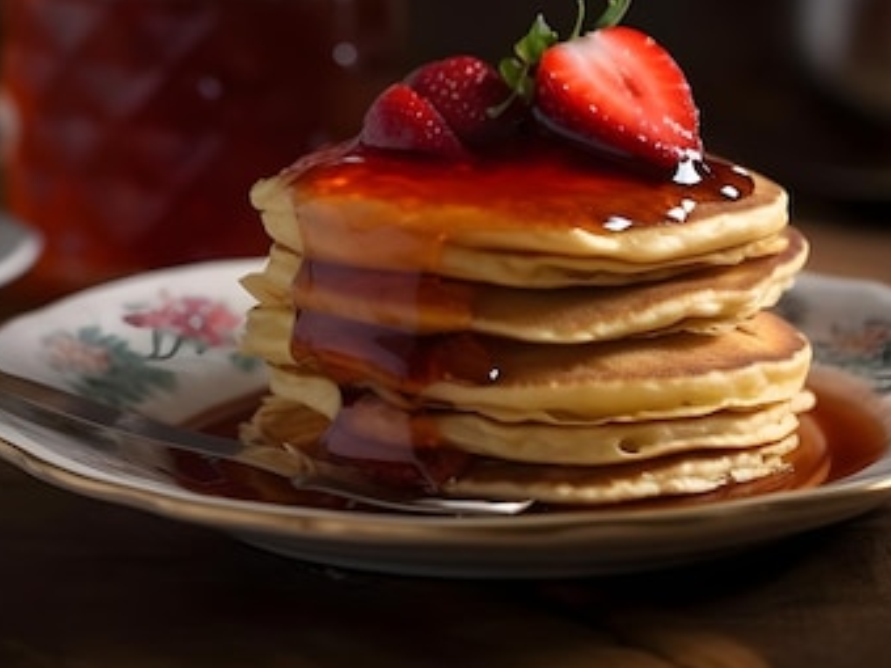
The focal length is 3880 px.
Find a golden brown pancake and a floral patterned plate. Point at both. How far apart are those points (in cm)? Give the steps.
Golden brown pancake: at (530, 320), depth ≈ 71.1 cm
Floral patterned plate: at (203, 370), depth ≈ 80.8 cm
Gap in the image plane ≈ 6.6 cm
Depth gap = 80.8 − 71.1 = 9.7 cm
Straight-line distance = √(gap in the image plane² + depth gap²) = √(6.6² + 9.7²) = 11.7 cm
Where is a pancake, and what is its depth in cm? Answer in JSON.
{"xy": [538, 307], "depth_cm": 71.2}
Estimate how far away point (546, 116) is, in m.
0.752
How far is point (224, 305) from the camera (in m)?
0.837
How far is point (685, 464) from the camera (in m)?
0.723
